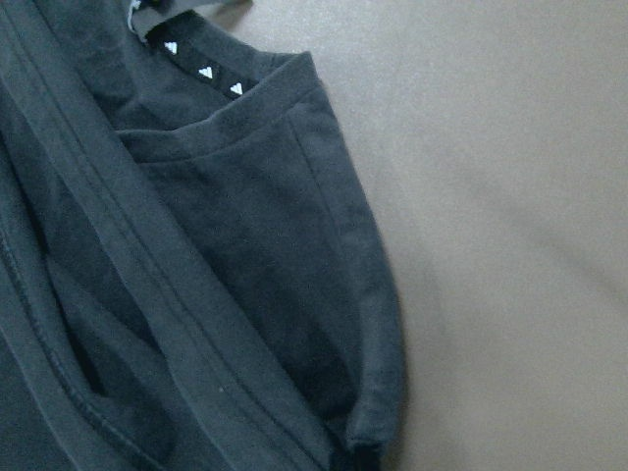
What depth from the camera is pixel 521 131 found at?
0.547 ft

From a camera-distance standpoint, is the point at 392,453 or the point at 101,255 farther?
the point at 101,255

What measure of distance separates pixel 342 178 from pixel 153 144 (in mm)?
86

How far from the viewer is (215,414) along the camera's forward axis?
0.525ft

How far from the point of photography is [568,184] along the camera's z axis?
160 millimetres

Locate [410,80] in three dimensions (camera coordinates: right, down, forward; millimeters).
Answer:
(38, -61, 181)

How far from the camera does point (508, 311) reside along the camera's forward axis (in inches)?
6.22

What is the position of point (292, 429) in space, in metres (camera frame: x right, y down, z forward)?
(-0.008, 0.067, 0.157)

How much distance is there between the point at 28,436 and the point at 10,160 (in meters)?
0.125

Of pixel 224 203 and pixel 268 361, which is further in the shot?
pixel 224 203

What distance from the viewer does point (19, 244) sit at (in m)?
0.196

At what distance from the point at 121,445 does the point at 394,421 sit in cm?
10.3

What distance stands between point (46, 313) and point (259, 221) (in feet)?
0.312

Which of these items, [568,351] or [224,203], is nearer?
[568,351]

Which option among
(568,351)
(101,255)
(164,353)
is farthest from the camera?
(101,255)

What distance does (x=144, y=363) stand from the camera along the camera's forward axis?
0.589ft

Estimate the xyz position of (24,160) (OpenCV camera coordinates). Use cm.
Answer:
(-13.8, -3.5, 21.4)

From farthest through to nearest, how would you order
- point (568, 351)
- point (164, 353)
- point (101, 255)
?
point (101, 255) > point (164, 353) > point (568, 351)

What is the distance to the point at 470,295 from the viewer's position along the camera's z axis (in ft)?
0.532

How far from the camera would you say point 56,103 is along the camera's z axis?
207 millimetres

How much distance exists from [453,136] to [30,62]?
0.200m

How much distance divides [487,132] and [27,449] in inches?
8.70

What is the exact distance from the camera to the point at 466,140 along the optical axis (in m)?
0.171
